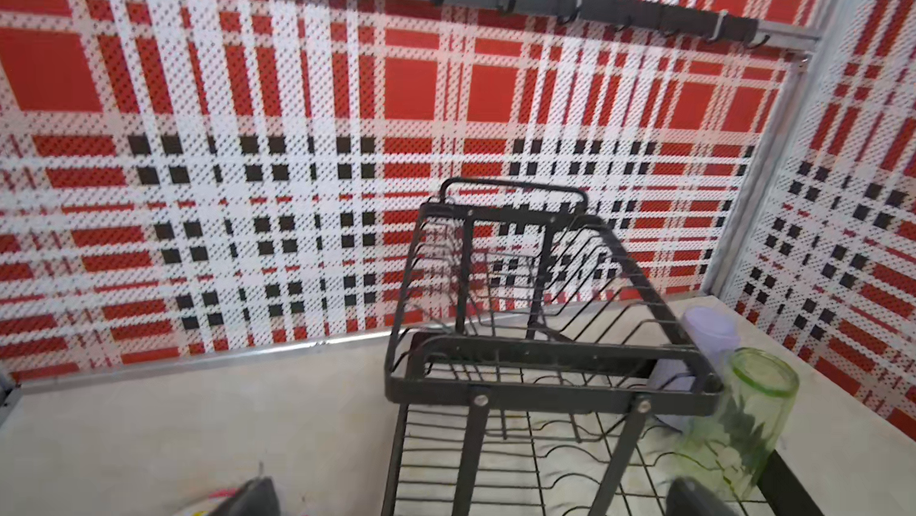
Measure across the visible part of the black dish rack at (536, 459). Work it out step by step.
Physical span ≈ 19.8 cm
Opposite edges: (386, 395), (711, 410)
Span in the image = √((711 - 386)² + (410 - 395)²) = 325 px
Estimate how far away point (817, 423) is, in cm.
57.9
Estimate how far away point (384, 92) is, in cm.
51.9
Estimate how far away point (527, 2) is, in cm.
47.5
